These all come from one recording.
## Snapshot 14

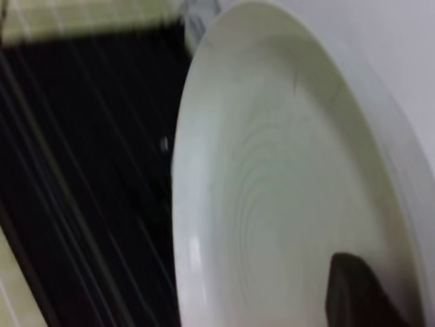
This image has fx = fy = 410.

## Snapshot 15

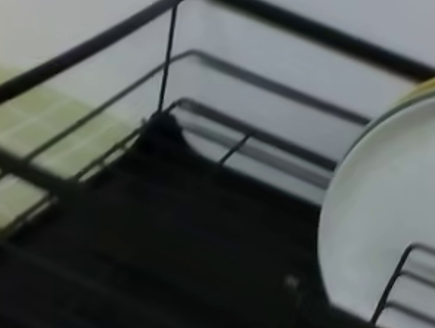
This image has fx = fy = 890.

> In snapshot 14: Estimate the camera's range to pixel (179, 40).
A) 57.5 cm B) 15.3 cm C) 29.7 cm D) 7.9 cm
A)
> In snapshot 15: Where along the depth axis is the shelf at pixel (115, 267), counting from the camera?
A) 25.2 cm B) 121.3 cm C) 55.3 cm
C)
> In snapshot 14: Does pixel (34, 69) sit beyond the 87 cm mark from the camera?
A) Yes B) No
B)
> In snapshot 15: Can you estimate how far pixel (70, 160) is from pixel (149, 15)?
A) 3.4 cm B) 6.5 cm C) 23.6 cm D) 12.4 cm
D)
